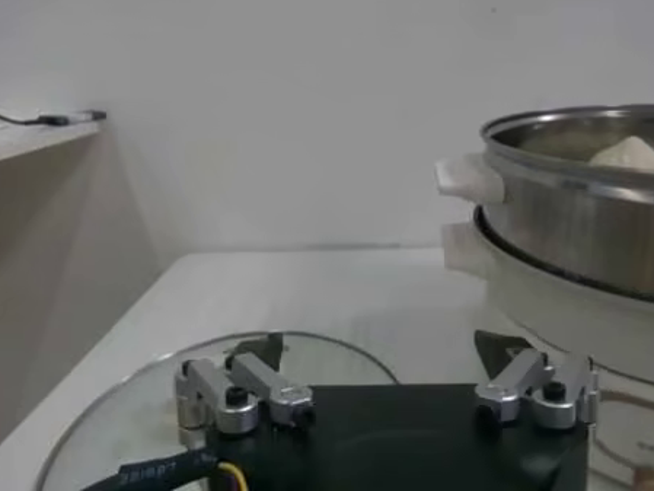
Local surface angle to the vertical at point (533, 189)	7°
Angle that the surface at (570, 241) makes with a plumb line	2°
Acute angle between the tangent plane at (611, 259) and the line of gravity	2°
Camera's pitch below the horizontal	23°
